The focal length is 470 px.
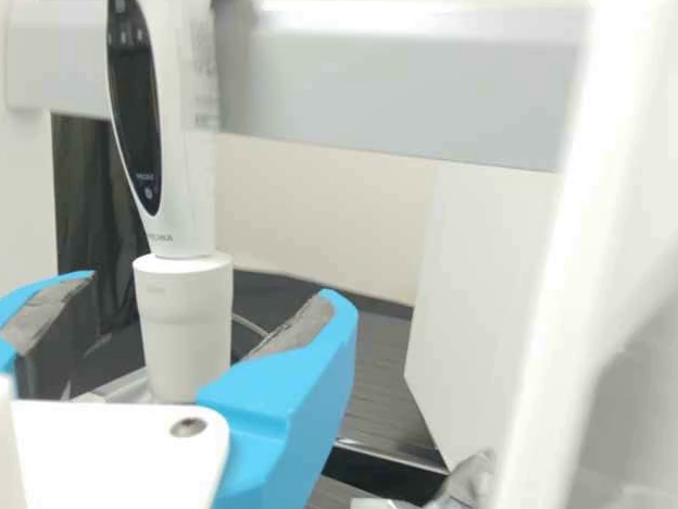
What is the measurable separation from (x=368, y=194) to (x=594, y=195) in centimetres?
87.3

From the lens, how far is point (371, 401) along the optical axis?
1.773ft

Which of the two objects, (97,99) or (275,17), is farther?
(97,99)

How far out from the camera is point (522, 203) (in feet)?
1.001

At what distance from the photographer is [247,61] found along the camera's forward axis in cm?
18.2

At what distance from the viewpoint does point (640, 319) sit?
0.216 meters

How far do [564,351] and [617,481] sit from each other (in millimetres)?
129

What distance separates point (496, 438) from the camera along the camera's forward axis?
1.091 ft

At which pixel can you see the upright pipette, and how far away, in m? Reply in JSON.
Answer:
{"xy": [183, 309], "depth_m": 0.176}

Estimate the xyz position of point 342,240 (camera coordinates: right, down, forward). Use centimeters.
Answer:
(0.9, -3.1, 108.1)

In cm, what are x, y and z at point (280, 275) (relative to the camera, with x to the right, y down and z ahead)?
(-14.5, 5.3, 117.5)

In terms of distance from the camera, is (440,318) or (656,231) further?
(440,318)

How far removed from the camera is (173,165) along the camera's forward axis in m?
0.170

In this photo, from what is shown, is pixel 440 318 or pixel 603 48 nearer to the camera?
pixel 603 48

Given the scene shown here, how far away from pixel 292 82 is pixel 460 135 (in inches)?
2.56

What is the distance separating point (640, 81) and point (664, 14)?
19 millimetres

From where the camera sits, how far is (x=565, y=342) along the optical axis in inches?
5.86

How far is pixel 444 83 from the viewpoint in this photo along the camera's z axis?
158 millimetres
